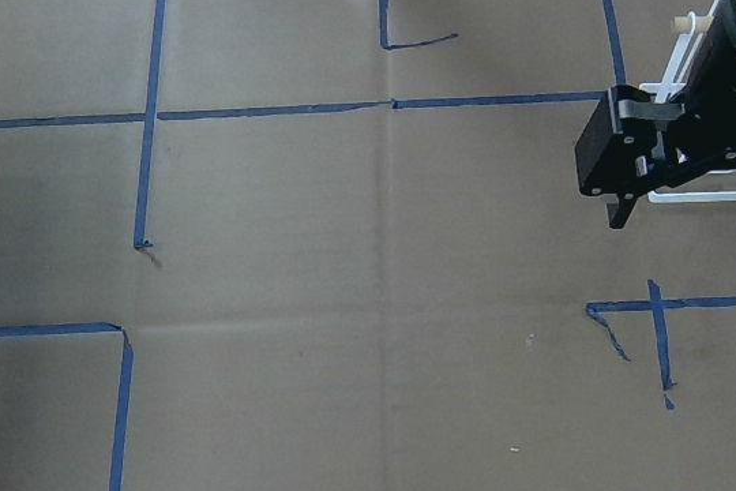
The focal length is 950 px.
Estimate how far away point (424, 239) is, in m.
0.91
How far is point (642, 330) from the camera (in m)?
0.86
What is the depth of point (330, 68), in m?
1.00
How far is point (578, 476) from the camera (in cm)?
81.0
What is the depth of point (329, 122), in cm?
98.0
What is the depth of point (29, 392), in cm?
87.2
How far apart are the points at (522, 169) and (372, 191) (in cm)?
15.0
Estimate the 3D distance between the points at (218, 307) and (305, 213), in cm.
12.9
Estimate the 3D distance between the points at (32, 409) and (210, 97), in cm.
37.0
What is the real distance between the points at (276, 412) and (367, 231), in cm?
19.9
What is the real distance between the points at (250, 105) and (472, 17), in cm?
26.0
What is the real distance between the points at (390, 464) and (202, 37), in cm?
52.3
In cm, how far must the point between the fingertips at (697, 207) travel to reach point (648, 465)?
33.8
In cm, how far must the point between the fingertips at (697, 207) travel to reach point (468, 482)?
35.7
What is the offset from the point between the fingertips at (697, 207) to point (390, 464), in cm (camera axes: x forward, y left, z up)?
29.4, 16.5, -18.5
